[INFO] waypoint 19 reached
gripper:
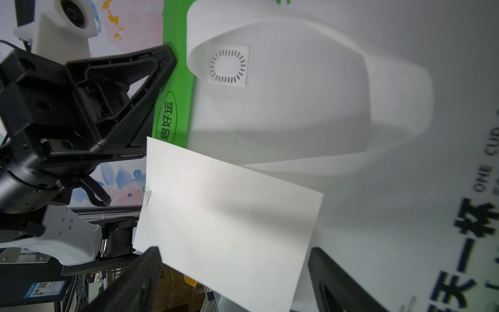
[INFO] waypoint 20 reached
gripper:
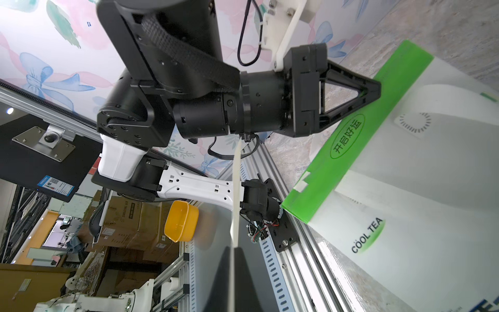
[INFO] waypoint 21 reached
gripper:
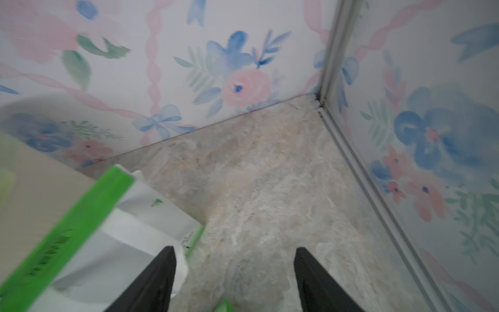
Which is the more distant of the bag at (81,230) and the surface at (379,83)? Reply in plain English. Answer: It would be the surface at (379,83).
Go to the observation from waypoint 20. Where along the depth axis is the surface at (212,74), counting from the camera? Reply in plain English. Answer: Looks like 125 millimetres.
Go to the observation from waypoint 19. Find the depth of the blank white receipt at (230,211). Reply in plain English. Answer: 116 millimetres from the camera.
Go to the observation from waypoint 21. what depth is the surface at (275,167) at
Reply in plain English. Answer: About 470 millimetres from the camera.
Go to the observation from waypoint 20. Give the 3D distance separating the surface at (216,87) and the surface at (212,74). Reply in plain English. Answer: About 23 millimetres apart.
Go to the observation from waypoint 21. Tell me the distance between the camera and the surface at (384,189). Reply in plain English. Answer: Roughly 404 millimetres.
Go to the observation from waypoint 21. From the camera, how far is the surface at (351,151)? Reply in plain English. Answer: It's about 470 millimetres away.
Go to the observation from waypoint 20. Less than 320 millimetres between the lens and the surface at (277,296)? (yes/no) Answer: No
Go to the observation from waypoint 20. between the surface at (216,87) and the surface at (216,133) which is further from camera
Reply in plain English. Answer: I think the surface at (216,133).
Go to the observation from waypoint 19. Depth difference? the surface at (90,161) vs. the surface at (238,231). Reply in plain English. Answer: My estimate is 20 millimetres.
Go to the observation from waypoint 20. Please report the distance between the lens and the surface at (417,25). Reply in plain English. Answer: Depth: 423 millimetres.
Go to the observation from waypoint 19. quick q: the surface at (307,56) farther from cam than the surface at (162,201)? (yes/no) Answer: No
